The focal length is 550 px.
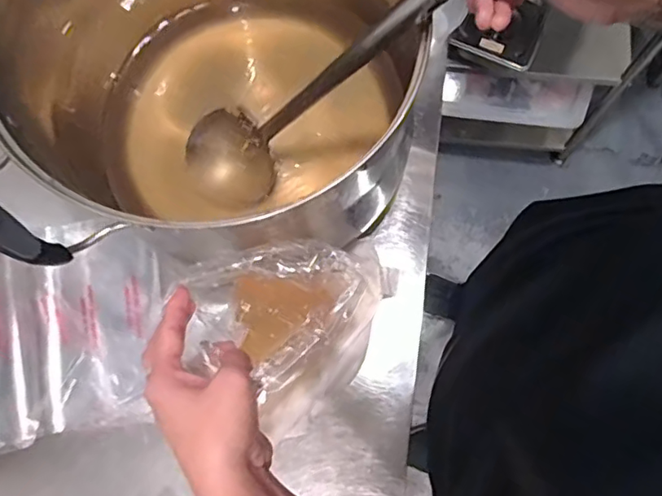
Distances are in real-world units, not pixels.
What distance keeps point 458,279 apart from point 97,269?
2.991ft

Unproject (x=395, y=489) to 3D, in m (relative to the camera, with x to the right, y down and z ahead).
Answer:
(0.067, 0.242, 0.559)

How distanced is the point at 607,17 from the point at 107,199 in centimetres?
49.3

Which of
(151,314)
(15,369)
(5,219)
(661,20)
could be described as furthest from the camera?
(151,314)

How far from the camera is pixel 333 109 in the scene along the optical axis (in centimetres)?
61.3

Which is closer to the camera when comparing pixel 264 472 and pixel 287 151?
pixel 264 472

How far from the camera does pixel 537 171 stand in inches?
54.34

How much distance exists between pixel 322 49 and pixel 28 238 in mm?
400

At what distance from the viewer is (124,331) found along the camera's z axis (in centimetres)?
60.8

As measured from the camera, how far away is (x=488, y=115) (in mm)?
1160

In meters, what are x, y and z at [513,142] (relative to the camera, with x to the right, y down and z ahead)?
(0.461, -0.266, 1.345)

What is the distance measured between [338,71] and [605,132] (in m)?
1.135

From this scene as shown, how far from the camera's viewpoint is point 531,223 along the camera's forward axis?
429 millimetres

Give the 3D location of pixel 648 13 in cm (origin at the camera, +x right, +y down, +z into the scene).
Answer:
(19.7, -14.6, 32.0)

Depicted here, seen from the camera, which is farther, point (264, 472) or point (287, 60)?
point (287, 60)

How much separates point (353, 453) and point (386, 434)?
3.9 cm

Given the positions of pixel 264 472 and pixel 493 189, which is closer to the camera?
pixel 264 472

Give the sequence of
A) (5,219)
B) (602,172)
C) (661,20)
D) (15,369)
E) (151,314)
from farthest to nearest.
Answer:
1. (602,172)
2. (151,314)
3. (15,369)
4. (5,219)
5. (661,20)

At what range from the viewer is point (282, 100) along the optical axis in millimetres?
672

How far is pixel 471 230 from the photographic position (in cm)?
137.8

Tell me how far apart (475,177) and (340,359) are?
97.5 centimetres

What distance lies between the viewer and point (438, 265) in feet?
4.414

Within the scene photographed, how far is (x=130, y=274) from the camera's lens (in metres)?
0.615
